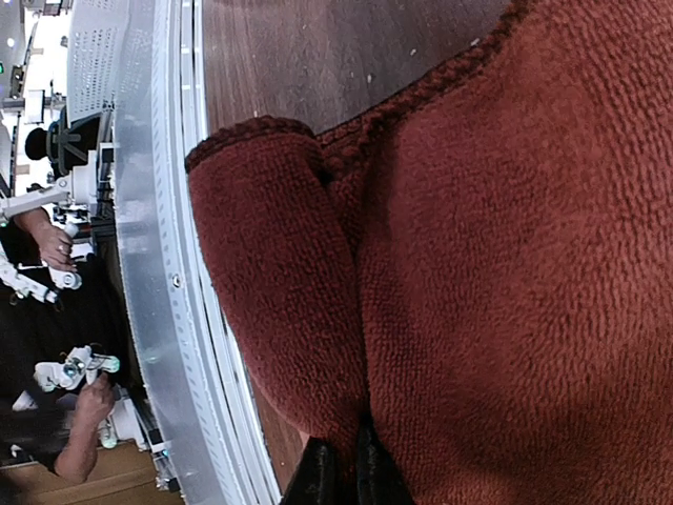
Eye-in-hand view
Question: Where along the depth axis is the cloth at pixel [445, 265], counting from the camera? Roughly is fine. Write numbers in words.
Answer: three inches

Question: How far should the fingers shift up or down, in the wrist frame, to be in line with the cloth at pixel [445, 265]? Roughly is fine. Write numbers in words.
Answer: two inches up

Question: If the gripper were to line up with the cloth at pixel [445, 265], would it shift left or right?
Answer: right

